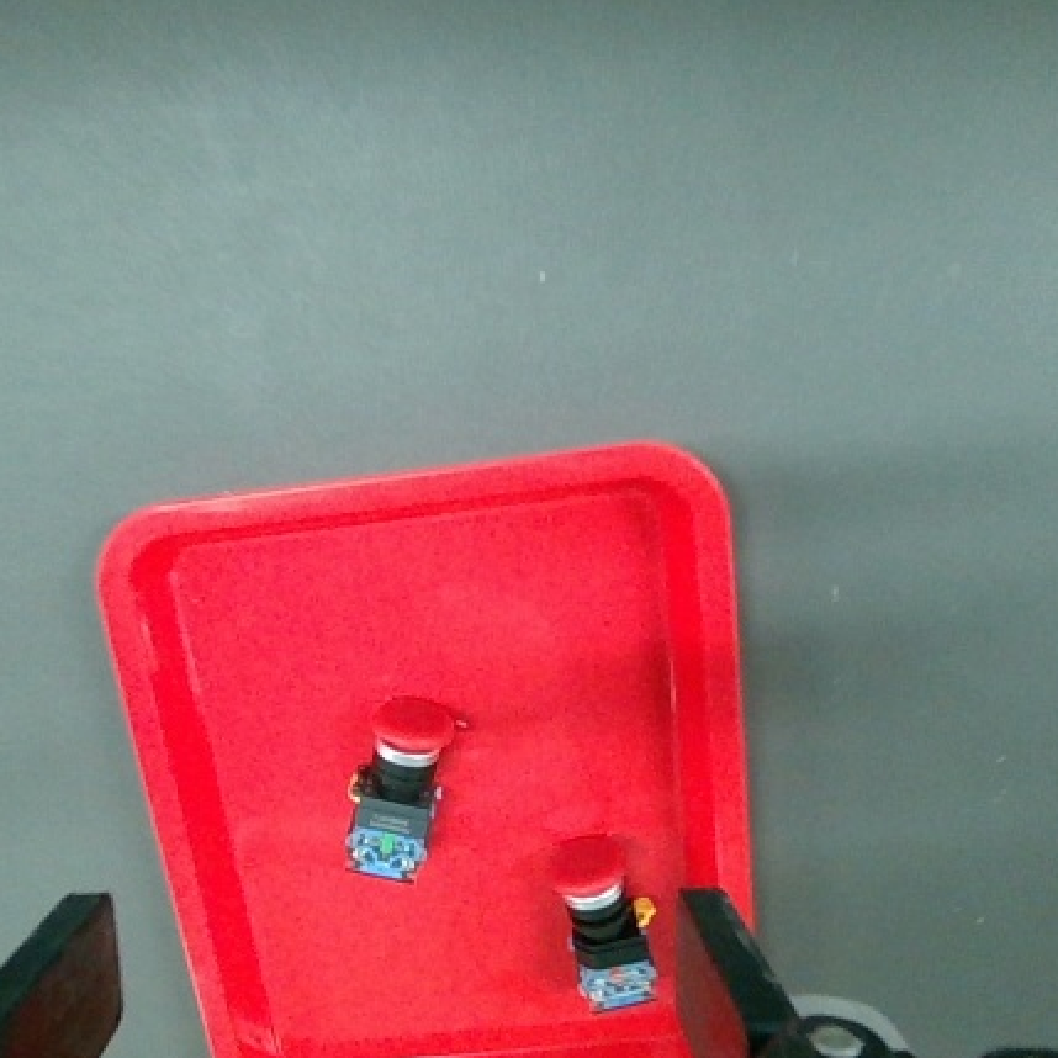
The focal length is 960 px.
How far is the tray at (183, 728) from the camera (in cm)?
43.1
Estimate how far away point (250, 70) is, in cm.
37.1
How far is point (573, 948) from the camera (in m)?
0.45
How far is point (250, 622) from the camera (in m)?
0.43
